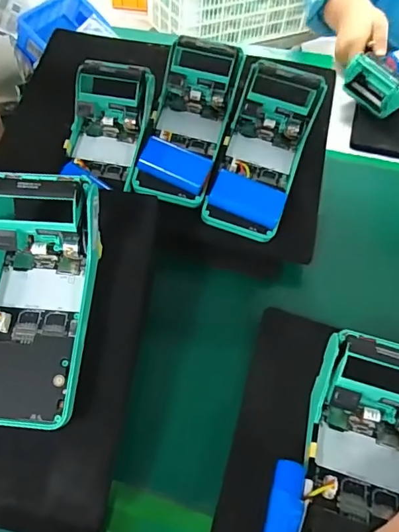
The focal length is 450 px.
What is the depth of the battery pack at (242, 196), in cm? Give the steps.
Opposite edges: (213, 184), (282, 213)
Physical span ≈ 7.0 cm
Apparent span = √((282 - 213)² + (213 - 184)²) = 75 px
Distance from the camera = focal length × physical span / apparent span = 450 × 7.0 / 75 = 42.0 cm
